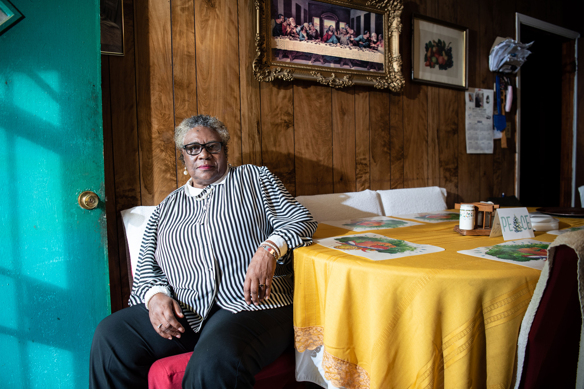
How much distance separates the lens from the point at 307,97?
202cm

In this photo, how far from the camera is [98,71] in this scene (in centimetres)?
140

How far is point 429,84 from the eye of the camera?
247cm

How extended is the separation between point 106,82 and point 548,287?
1.77m

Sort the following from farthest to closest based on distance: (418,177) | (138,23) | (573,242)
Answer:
1. (418,177)
2. (138,23)
3. (573,242)

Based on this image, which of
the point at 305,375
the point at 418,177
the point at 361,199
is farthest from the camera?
the point at 418,177

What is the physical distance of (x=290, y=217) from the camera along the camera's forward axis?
1.31 meters

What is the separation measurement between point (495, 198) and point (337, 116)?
150 cm

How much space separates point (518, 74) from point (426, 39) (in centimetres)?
117

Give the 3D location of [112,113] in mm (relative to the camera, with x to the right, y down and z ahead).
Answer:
(-832, -376, 1584)

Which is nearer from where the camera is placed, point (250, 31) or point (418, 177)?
point (250, 31)

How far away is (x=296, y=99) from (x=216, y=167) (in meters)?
0.79

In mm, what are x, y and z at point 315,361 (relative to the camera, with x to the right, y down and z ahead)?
(78, 552, 1130)

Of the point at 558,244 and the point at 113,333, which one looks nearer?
the point at 558,244

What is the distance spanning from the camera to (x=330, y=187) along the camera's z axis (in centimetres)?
213

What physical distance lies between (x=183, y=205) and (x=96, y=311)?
23.2 inches

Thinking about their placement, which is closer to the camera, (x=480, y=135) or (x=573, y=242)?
(x=573, y=242)

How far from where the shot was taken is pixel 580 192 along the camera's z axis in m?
2.49

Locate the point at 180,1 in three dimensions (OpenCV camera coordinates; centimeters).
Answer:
(-55, -95, 168)

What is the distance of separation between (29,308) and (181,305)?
62 cm

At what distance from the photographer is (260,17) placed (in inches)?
71.7

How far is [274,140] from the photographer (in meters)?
1.95

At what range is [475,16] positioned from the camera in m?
2.70
